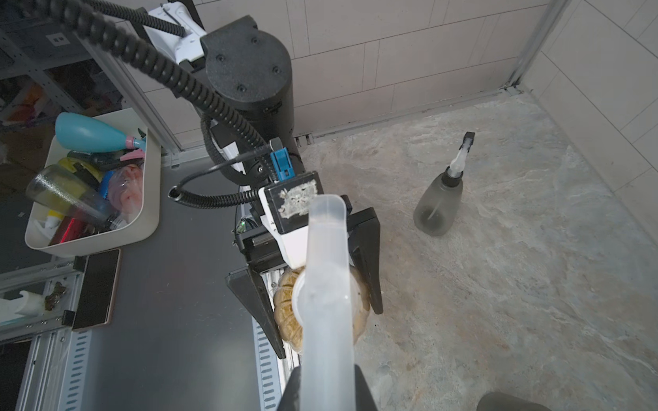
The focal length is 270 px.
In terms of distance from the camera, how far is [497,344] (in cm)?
48.3

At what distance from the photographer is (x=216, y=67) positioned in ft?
0.63

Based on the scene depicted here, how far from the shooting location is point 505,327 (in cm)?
49.7

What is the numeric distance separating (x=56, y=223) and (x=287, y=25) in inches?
26.19

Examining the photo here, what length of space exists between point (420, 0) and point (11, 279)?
109.2 centimetres

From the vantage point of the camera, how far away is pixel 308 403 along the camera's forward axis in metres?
0.06

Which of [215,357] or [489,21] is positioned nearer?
[215,357]

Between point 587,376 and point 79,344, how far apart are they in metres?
0.97

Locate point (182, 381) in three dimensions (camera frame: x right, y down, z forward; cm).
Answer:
(-27.7, 30.9, 47.2)

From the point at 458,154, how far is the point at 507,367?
14.43 inches

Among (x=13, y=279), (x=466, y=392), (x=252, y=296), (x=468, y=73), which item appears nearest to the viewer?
(x=252, y=296)

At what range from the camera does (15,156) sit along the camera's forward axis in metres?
1.61

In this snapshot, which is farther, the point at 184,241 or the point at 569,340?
the point at 184,241

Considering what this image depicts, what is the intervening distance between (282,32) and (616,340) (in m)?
0.87

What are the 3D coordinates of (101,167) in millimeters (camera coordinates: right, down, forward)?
(-575, -89, 667)

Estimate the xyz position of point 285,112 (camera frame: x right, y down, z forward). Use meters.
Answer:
(-0.033, -0.065, 0.206)

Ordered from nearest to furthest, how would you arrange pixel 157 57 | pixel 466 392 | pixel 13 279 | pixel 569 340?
pixel 157 57 → pixel 466 392 → pixel 569 340 → pixel 13 279

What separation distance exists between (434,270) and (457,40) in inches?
22.08

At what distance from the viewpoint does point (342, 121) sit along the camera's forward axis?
842mm

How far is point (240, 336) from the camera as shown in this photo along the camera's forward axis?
0.51 metres

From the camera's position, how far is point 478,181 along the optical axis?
66.1 cm

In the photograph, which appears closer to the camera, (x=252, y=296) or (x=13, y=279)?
(x=252, y=296)

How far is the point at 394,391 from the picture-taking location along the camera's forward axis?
45.3 cm
